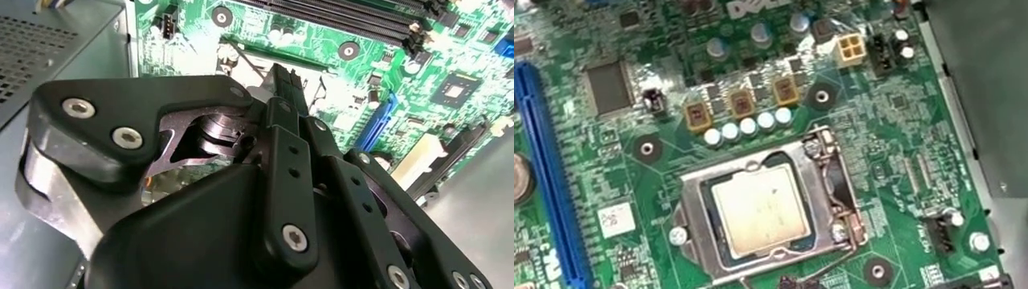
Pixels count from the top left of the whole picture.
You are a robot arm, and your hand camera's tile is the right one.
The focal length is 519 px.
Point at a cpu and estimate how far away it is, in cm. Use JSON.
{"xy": [761, 213], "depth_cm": 20.4}
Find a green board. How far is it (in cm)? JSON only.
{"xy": [660, 266], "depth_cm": 20.8}
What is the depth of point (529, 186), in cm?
20.4
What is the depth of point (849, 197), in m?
0.21
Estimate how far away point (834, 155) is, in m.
0.21
